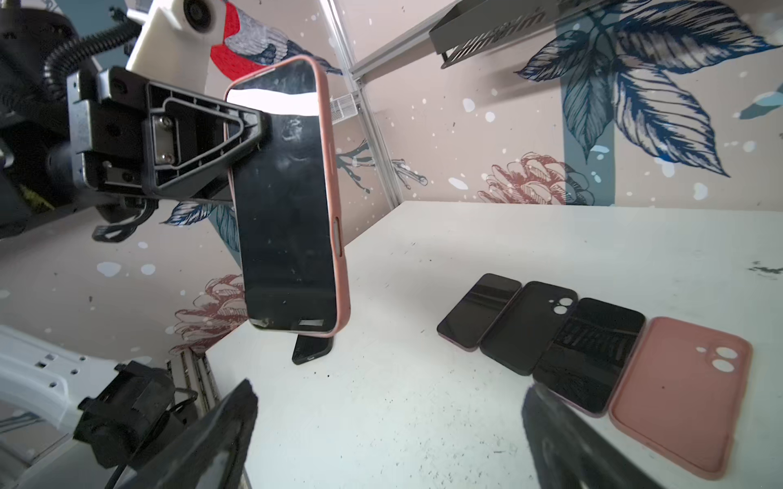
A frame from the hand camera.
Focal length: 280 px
1. Would a small move of the gripper to the camera's left take it farther from the phone?
yes
2. Seen from the wrist camera, if the gripper carried a box over to the phone, which way would the gripper move, right or left?
right
